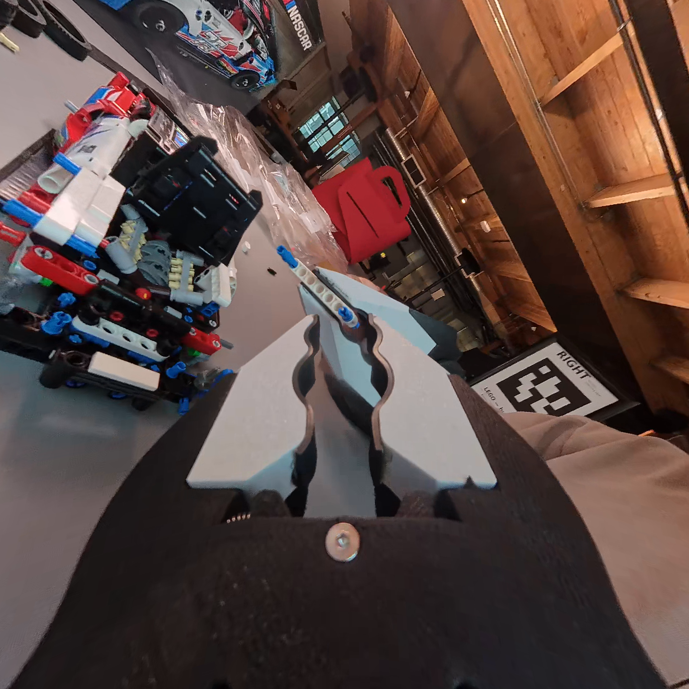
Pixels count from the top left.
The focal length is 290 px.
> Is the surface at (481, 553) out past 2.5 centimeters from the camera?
yes
